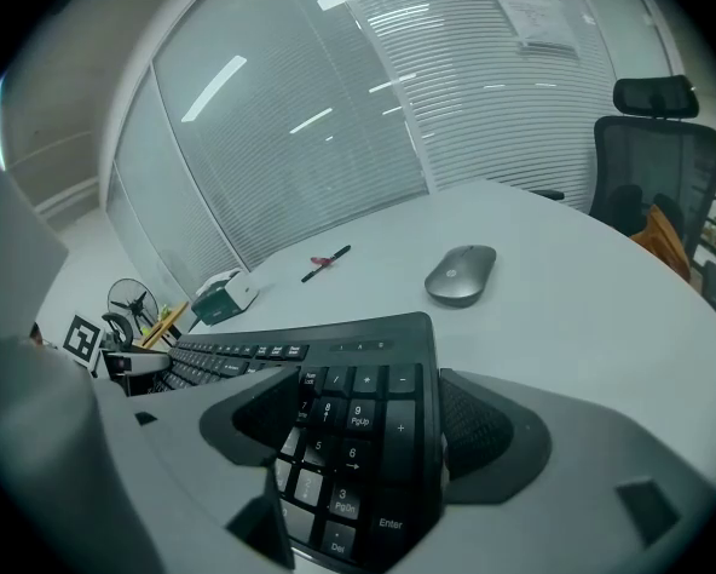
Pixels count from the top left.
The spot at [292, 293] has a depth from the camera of 34.9 centimetres.
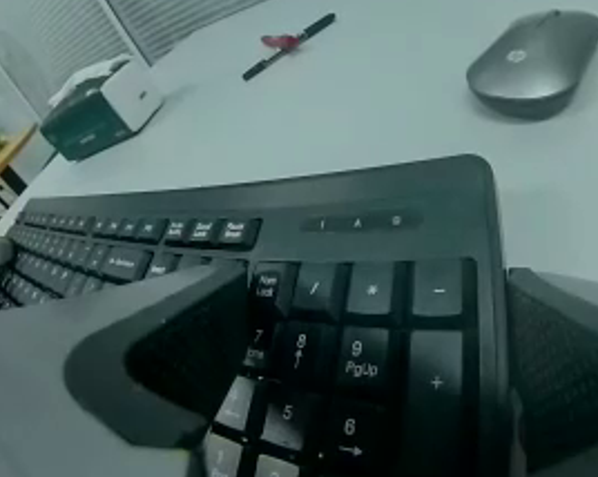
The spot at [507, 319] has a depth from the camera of 9.8 centimetres.
